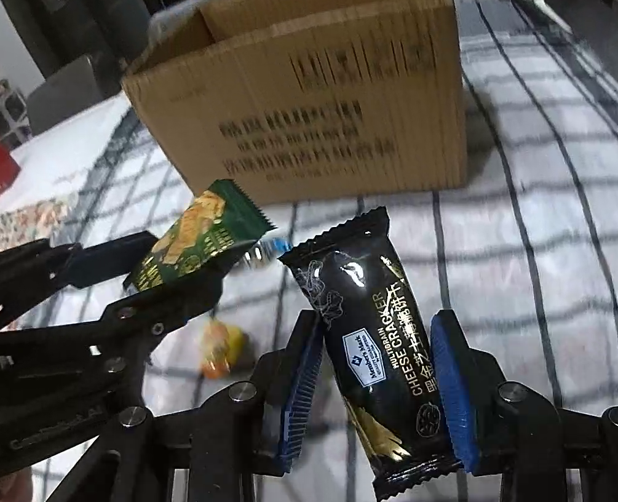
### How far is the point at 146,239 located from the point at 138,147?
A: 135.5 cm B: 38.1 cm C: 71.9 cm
B

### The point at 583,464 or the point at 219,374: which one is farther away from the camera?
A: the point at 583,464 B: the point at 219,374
B

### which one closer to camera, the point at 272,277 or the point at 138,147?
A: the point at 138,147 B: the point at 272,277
B

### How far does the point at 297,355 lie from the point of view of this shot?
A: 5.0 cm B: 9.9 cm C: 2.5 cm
B

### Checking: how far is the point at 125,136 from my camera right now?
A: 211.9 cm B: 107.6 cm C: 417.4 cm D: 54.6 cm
D

